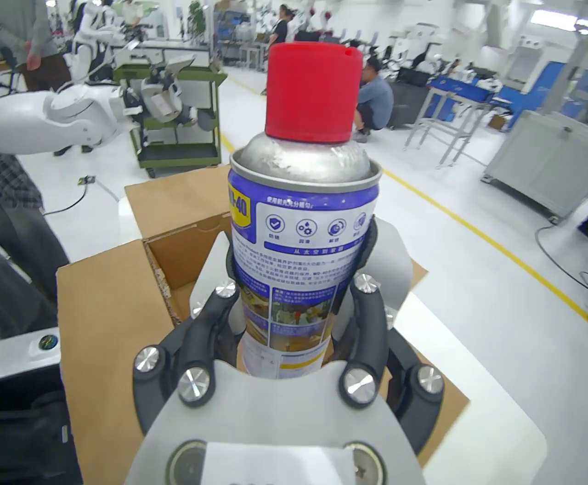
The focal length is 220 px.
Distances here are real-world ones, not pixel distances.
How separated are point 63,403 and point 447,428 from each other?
2.851 ft

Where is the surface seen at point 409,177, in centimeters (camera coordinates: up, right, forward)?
(64.5, 139.4, 240.8)

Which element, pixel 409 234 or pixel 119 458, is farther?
pixel 409 234

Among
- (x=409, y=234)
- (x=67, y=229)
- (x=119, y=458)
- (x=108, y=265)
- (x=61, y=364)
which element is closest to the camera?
(x=119, y=458)

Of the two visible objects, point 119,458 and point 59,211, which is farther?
point 59,211

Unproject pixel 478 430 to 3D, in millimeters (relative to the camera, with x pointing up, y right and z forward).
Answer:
(-331, 328, 324)

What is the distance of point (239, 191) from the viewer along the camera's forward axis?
0.080 meters

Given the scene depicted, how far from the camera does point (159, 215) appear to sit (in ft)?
1.234

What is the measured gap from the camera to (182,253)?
406 millimetres

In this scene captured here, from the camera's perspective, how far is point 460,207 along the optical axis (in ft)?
6.812

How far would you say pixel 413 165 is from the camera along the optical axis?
2676 mm

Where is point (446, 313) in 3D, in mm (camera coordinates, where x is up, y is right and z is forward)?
(-454, 921, 1196)

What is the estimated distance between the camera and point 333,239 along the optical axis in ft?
0.267

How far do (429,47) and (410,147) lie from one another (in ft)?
5.333

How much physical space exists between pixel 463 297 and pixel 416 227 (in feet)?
2.122

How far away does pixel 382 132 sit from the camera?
136.43 inches

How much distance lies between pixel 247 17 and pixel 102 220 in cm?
604.8

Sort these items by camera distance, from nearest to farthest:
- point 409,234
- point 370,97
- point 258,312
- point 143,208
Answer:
point 258,312, point 143,208, point 409,234, point 370,97

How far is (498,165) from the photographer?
237.8 centimetres

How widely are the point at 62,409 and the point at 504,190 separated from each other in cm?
397.3

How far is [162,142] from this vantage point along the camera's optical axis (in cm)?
188.1

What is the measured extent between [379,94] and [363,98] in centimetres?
20.5

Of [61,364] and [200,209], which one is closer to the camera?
[61,364]
